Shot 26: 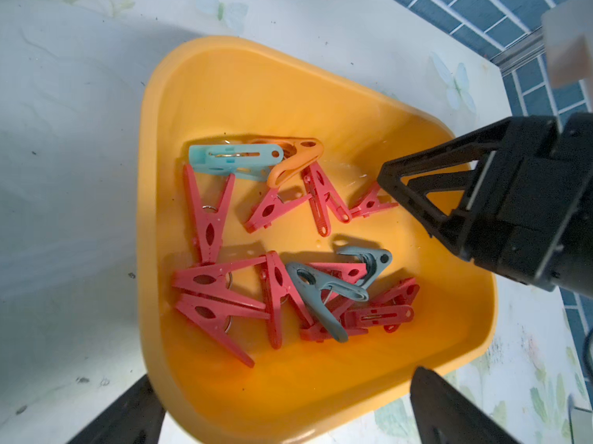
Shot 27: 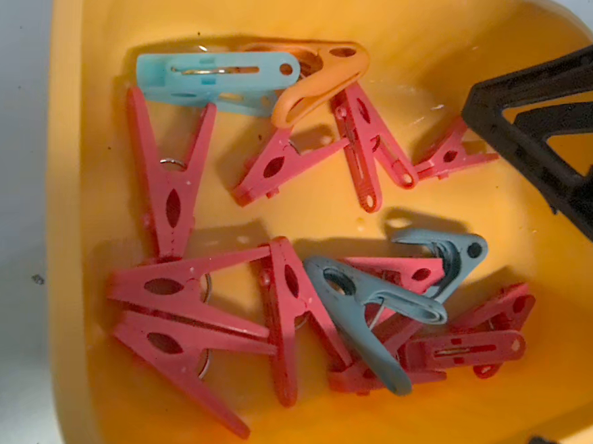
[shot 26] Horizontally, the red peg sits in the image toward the left.
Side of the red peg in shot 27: left.
